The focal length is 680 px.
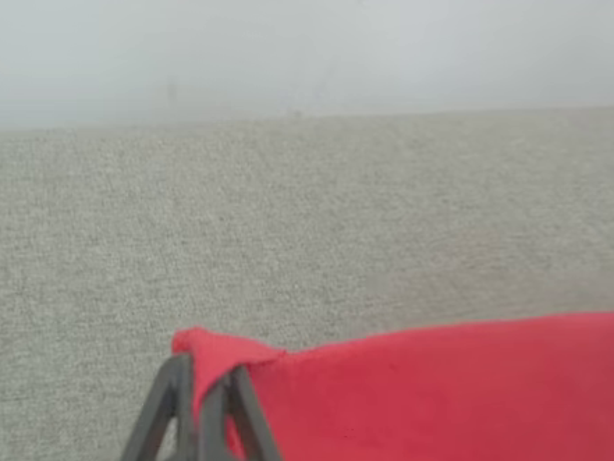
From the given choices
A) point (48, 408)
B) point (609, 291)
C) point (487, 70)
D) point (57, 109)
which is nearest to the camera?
point (48, 408)

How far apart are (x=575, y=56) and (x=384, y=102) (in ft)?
0.463

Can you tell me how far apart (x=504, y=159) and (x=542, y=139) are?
31 mm

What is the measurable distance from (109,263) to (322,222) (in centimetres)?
7.8

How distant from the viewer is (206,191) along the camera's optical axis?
0.820 feet

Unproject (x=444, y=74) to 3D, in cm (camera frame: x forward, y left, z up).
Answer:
(51.3, -9.2, 10.5)

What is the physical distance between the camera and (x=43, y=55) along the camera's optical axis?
401 millimetres

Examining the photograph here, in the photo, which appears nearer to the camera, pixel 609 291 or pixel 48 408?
pixel 48 408

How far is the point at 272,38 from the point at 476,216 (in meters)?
0.233

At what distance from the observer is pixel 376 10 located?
46.3 centimetres

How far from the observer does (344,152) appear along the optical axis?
29.1 centimetres

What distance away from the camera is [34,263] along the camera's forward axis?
20.1cm

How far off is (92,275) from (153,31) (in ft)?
0.836

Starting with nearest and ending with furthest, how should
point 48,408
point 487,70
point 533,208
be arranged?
point 48,408 < point 533,208 < point 487,70

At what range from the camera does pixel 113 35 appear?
1.344ft

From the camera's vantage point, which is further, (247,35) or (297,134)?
(247,35)

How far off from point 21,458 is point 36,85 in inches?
12.39

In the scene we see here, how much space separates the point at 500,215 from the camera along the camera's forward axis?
0.877 ft

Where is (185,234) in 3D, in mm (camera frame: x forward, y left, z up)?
(226, 40, -1)

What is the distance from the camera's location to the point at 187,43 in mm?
430

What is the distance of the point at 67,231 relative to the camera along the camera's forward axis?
21.6 centimetres

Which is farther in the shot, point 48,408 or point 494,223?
point 494,223

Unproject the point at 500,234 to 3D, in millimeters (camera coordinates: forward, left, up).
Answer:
(257, -68, -3)
